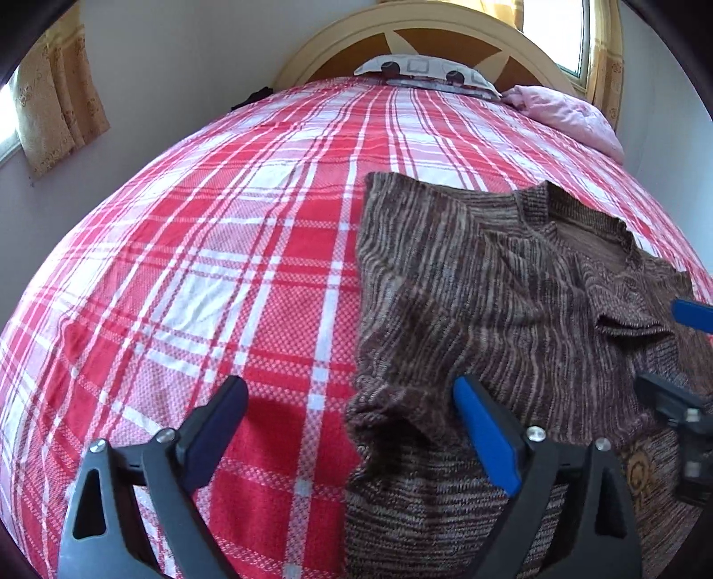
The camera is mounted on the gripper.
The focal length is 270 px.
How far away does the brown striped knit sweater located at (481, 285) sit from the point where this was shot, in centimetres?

Its depth is about 12.2cm.

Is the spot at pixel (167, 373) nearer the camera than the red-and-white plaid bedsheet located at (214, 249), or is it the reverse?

The spot at pixel (167, 373) is in front.

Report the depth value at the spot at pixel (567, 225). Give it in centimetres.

It's 18.1cm away.

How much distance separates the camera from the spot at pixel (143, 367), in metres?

Roughly 0.113m from the viewpoint.

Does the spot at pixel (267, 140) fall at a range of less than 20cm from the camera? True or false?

False.

